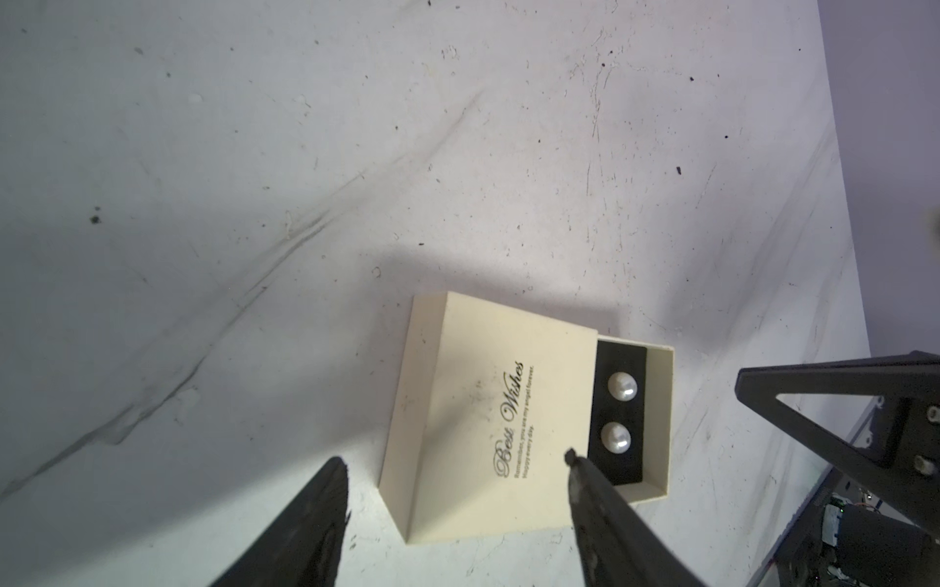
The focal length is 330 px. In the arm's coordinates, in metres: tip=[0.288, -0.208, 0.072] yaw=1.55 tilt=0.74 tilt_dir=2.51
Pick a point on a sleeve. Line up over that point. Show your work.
Sleeve: at (457, 366)
Spot straight below the gripper: (436, 452)
Error right in the image ≈ 0.007 m
Error up in the image ≈ 0.027 m
Image right, in the arm's axes = (cos(yaw), sin(yaw)) = (cos(1.55), sin(1.55)) = (0.021, 1.000)
Image up, in the arm's axes = (-sin(yaw), cos(yaw)) = (-1.000, 0.021)
Move = error right × image right + error up × image up = 0.007 × (0.021, 1.000) + 0.027 × (-1.000, 0.021) = (-0.027, 0.008) m
New position = tip + move = (0.288, -0.208) + (-0.027, 0.008) = (0.261, -0.200) m
Distance to move = √((-0.027)² + 0.008²) = 0.028 m
Lined up already (within 0.02 m)? 0.028 ≥ 0.02, so no
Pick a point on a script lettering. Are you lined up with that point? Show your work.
Script lettering: at (511, 416)
Spot straight below the gripper: (436, 452)
Error right in the image ≈ 0.031 m
Error up in the image ≈ 0.009 m
Image right, in the arm's axes = (cos(yaw), sin(yaw)) = (cos(1.55), sin(1.55)) = (0.021, 1.000)
Image up, in the arm's axes = (-sin(yaw), cos(yaw)) = (-1.000, 0.021)
Move = error right × image right + error up × image up = 0.031 × (0.021, 1.000) + 0.009 × (-1.000, 0.021) = (-0.008, 0.031) m
New position = tip + move = (0.288, -0.208) + (-0.008, 0.031) = (0.280, -0.177) m
Distance to move = √((-0.008)² + 0.031²) = 0.032 m
Lined up (within 0.02 m)? 0.032 ≥ 0.02, so no
